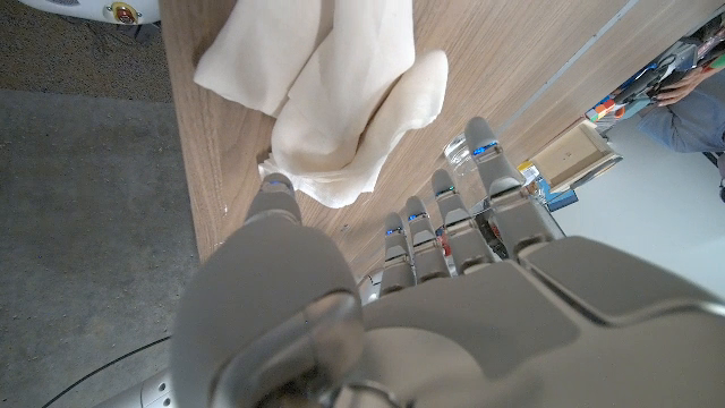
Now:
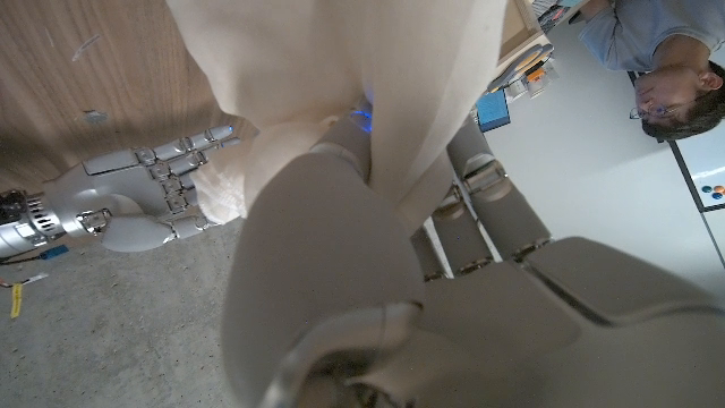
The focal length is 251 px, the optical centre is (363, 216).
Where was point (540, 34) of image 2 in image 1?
[613, 153]
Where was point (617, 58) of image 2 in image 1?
[684, 142]
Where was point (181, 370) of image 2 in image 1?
out of view
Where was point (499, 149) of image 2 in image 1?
[569, 224]
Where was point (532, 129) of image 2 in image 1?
[605, 204]
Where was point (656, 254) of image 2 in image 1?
out of view
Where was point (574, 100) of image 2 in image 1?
[646, 175]
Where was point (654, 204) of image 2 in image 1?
out of view
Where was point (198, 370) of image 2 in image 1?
out of view
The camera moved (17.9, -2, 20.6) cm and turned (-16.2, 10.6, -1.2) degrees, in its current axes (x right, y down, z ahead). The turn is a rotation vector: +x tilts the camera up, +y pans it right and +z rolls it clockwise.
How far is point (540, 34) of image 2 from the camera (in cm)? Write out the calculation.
Same point in image 1: (613, 153)
Lens distortion: small, but non-square pixels can throw off triangulation
Depth ≈ 41.3 cm
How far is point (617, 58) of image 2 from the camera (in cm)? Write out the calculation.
Same point in image 1: (684, 142)
Lens distortion: small, but non-square pixels can throw off triangulation
Depth ≈ 97.5 cm
